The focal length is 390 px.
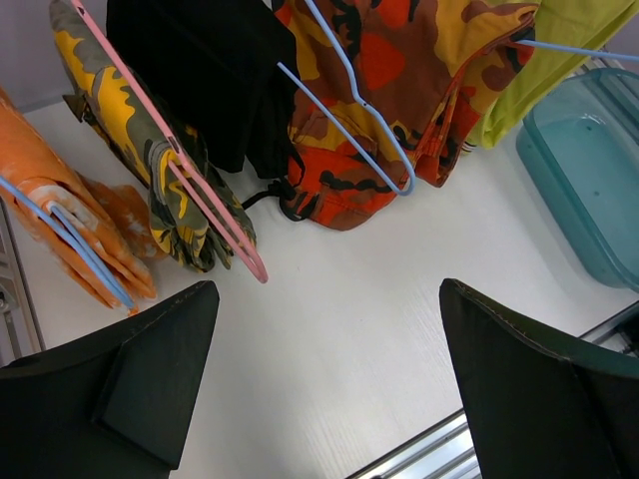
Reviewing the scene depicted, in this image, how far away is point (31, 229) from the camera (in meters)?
0.320

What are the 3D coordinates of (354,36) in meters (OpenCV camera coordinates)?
(0.031, -0.210, 0.399)

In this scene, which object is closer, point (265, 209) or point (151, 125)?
point (151, 125)

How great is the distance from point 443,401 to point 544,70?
0.437 meters

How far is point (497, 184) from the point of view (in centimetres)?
64.6

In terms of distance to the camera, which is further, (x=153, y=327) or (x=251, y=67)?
(x=251, y=67)

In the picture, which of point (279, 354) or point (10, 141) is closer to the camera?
point (10, 141)

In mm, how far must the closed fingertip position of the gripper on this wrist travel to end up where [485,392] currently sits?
65

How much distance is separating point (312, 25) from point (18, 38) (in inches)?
17.12

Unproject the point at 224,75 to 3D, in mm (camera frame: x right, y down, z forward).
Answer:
(-94, -155, 364)

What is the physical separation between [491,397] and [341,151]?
0.466 m

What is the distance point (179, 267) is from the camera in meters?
0.561

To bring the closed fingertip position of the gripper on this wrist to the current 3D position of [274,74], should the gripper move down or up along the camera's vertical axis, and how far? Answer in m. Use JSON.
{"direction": "up", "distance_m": 0.165}

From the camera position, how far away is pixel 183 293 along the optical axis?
0.416 ft

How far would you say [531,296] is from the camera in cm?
58.6

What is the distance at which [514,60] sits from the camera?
0.340 meters

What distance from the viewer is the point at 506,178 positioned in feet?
2.138

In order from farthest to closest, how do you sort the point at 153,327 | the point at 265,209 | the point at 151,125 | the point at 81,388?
the point at 265,209, the point at 151,125, the point at 153,327, the point at 81,388

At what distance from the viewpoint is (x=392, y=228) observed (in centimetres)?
60.6

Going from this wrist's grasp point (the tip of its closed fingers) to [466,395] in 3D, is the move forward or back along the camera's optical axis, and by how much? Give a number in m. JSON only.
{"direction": "back", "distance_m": 0.029}

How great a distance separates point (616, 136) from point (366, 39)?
22.31 inches

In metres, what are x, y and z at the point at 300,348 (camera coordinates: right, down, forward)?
(-0.034, 0.150, 0.537)

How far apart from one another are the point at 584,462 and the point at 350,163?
1.621 ft

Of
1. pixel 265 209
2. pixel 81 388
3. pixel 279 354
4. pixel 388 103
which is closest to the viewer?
pixel 81 388

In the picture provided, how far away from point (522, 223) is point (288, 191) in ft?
1.252

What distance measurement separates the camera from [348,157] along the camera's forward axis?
538mm

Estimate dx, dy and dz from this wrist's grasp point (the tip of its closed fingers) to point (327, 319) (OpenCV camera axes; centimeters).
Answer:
(0.4, 9.4, 40.3)
